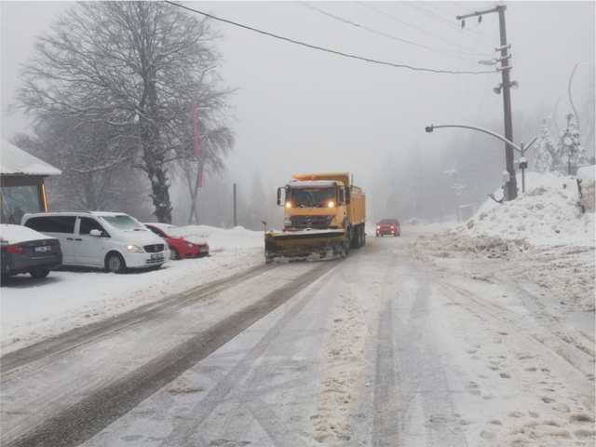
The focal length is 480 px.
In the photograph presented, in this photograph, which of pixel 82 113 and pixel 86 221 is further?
pixel 82 113

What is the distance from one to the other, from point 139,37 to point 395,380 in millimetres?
27523

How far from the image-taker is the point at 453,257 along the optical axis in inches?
571

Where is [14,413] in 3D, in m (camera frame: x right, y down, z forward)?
(-2.51, 1.68, 4.22)

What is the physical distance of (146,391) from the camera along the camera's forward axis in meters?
4.55

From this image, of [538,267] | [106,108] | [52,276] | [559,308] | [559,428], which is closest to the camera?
[559,428]

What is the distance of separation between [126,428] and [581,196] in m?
16.8

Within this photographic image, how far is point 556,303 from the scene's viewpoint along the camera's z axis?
25.0 feet

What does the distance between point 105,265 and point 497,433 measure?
41.1ft

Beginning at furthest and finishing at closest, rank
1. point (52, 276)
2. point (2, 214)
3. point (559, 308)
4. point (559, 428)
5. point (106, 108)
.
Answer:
point (106, 108) → point (2, 214) → point (52, 276) → point (559, 308) → point (559, 428)

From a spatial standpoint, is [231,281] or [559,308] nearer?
[559,308]

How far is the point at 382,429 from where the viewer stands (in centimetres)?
358

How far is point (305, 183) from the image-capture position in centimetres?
1728

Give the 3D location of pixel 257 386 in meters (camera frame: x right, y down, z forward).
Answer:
(-0.38, 1.54, 4.48)

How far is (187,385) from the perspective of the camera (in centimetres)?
465

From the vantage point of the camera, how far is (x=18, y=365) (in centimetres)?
561

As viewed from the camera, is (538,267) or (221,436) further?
(538,267)

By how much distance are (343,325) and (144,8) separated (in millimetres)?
26216

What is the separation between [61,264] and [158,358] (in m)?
8.70

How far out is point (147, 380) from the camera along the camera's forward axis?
486 cm

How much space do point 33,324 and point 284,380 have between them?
207 inches

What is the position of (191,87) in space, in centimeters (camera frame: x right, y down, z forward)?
(-621, -795, 2775)

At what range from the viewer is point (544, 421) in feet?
11.8
